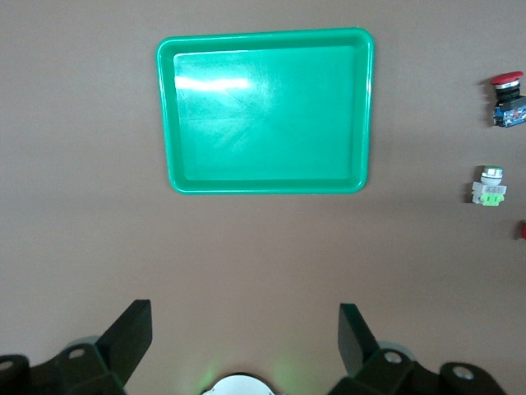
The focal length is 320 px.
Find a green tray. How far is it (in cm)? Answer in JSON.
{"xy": [268, 110], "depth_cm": 53.2}
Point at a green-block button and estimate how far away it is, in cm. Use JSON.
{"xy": [489, 186], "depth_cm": 51.4}
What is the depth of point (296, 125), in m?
0.535
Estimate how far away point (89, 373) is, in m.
0.092
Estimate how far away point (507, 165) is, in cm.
52.8
